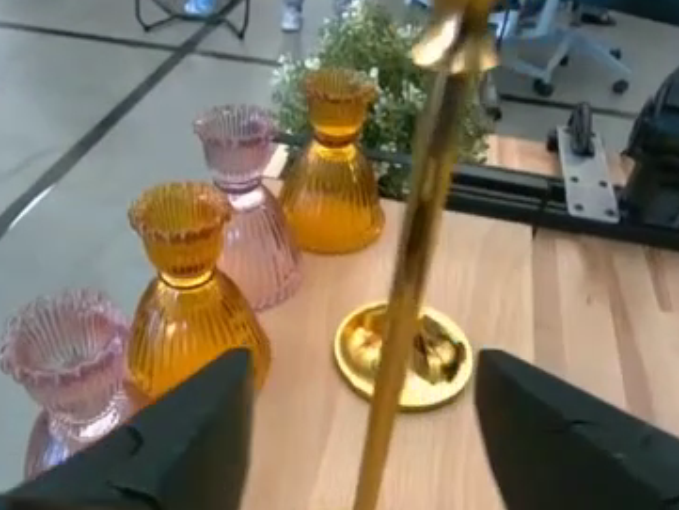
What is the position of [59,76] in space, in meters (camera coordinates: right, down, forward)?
(-1.249, -0.794, 2.658)

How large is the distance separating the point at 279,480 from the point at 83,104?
257.1 centimetres

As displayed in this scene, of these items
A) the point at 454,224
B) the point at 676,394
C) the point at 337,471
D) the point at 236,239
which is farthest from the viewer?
the point at 676,394

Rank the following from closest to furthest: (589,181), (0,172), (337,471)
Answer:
1. (337,471)
2. (589,181)
3. (0,172)

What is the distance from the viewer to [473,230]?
385mm

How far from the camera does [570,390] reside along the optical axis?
0.088 metres

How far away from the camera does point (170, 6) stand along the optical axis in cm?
330.1

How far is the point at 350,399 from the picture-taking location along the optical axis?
0.278 meters

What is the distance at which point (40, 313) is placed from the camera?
7.27 inches

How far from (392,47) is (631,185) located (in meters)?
0.312

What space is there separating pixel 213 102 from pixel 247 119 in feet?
7.917

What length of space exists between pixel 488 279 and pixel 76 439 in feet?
0.776

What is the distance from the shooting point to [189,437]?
70mm

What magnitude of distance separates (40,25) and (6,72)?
55.9 centimetres

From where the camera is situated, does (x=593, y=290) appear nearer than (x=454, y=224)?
No

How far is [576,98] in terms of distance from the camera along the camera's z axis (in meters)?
2.791

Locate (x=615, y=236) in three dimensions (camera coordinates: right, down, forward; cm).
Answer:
(28.1, -1.9, 63.3)

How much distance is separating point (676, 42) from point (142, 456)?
13.139 ft

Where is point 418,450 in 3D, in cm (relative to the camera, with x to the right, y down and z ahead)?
(3.3, 8.4, 26.1)

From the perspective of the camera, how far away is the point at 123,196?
80.13 inches

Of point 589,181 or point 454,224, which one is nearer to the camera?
point 454,224

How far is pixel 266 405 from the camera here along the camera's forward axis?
10.73 inches
